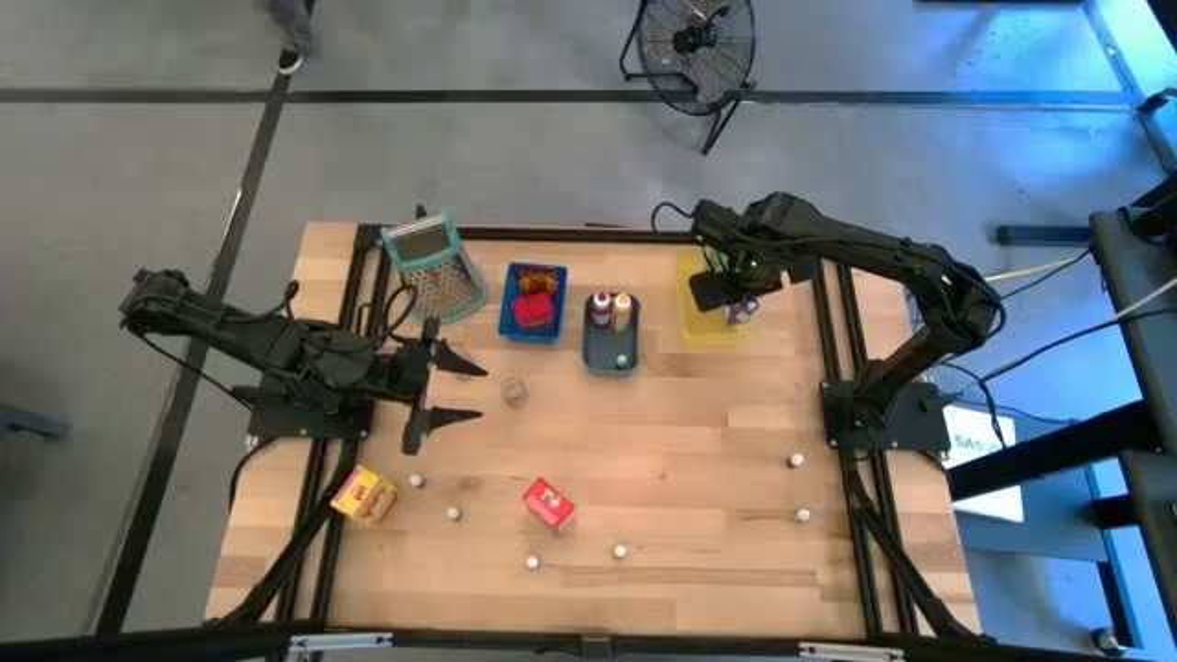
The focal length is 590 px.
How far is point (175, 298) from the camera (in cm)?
74.0
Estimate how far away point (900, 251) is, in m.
0.684
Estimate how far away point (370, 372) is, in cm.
74.2
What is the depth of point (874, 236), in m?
0.703
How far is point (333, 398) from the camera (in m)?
0.921
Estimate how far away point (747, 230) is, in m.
0.771
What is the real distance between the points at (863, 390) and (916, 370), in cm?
10.4
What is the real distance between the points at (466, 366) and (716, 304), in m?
0.391
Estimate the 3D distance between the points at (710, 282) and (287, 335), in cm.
60.0
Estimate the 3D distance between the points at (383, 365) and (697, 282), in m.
0.479
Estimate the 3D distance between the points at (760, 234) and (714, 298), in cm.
17.8
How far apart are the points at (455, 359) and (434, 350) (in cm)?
3.1
